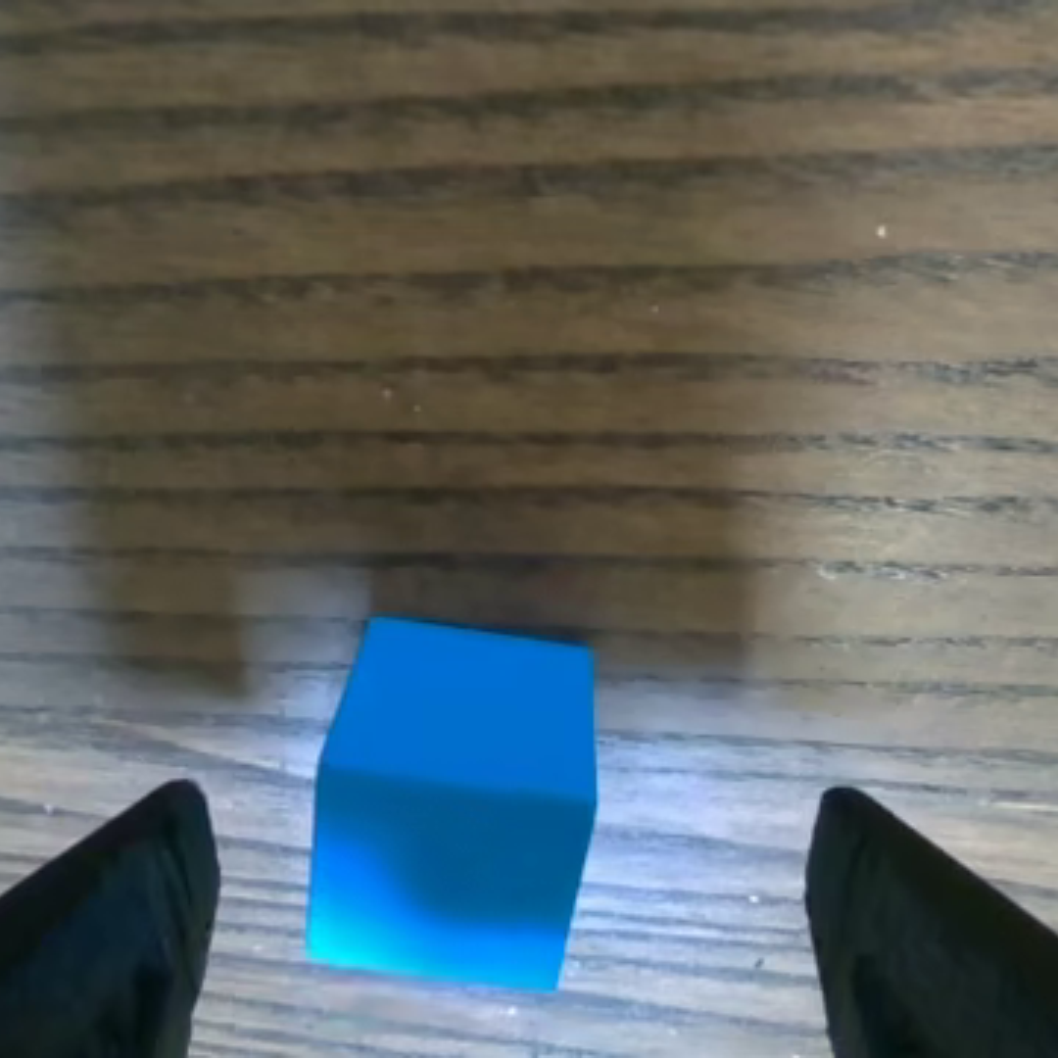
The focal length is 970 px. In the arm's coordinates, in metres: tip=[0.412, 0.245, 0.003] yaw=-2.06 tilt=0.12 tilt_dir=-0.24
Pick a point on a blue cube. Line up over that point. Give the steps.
Blue cube: at (454, 800)
Going straight down, the gripper lands at: (515, 834)
Gap right in the image ≈ -0.006 m
Gap up in the image ≈ 0.009 m
Image right, in the arm's axes = (cos(yaw), sin(yaw)) = (cos(-2.06), sin(-2.06)) = (-0.470, -0.883)
Image up, in the arm's axes = (-sin(yaw), cos(yaw)) = (0.883, -0.470)
Move = gap right × image right + gap up × image up = -0.006 × (-0.470, -0.883) + 0.009 × (0.883, -0.470) = (0.011, 0.001) m
New position = tip + move = (0.412, 0.245) + (0.011, 0.001) = (0.423, 0.246) m
Distance to move = √(0.011² + 0.001²) = 0.011 m
Lined up before moving (within 0.02 m)? 0.011 < 0.02, so yes
